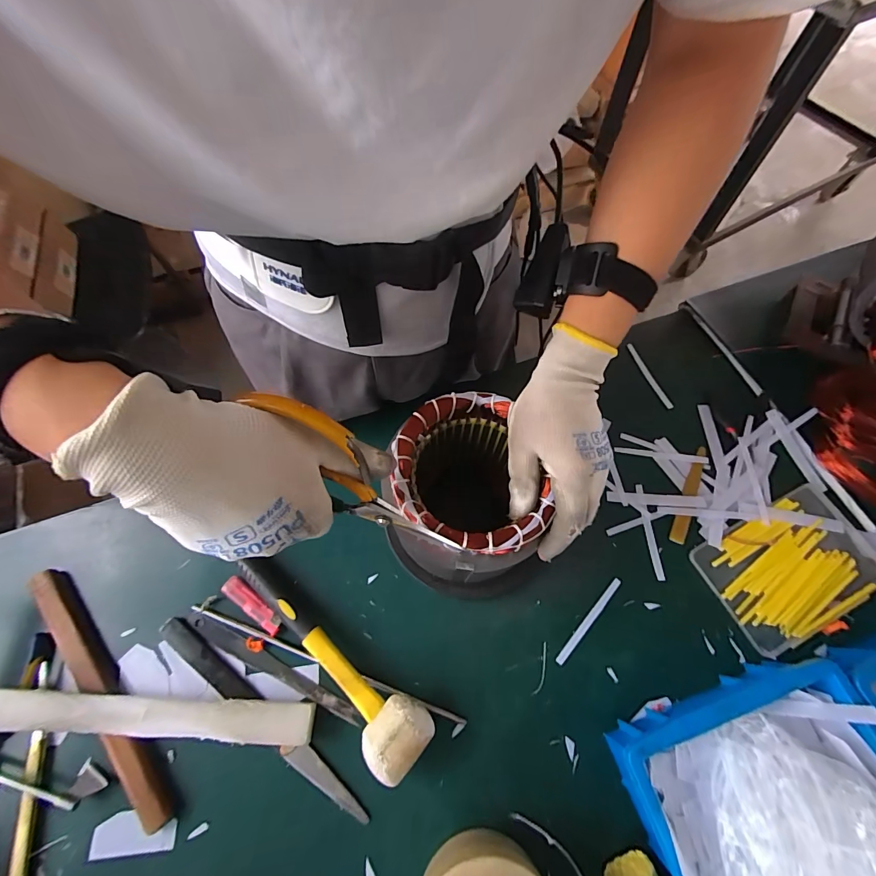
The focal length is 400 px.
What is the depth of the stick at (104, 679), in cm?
39.5
